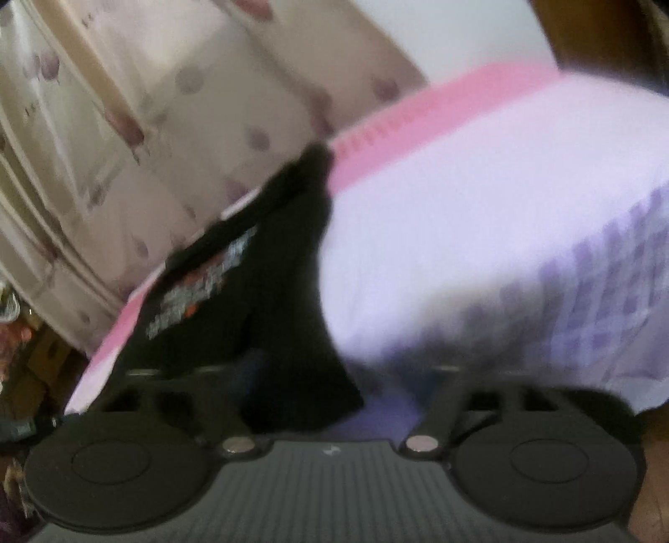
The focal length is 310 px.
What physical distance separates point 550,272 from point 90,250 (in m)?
1.120

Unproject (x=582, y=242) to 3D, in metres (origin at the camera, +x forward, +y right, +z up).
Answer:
(0.128, 0.134, 0.020)

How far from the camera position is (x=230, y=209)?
0.774 metres

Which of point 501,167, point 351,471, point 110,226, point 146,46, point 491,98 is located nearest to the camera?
point 351,471

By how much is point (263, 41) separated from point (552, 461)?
2.436ft

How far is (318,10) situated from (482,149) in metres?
0.541

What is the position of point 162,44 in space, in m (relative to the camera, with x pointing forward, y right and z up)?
(0.507, -0.413, 0.565)

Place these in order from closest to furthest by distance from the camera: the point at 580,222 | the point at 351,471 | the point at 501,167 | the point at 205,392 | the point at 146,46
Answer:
1. the point at 351,471
2. the point at 205,392
3. the point at 580,222
4. the point at 501,167
5. the point at 146,46

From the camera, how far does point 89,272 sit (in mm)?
812

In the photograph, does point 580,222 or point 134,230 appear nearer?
point 580,222

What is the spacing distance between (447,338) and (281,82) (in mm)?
678

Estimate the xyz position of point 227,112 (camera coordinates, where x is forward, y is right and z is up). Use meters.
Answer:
(0.637, -0.253, 0.397)

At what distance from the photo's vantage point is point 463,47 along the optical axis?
0.542m

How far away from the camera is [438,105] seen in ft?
1.418

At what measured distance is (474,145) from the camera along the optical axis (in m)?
0.263

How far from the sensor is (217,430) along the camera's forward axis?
61 mm

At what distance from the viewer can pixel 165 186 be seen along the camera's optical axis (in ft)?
2.426

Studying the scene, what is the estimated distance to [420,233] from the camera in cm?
21.9

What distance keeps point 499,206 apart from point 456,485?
7.42 inches

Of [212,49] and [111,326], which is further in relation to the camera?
[111,326]

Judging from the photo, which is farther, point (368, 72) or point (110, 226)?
point (110, 226)

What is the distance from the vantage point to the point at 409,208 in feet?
0.826

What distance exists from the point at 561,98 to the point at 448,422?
35.6 cm
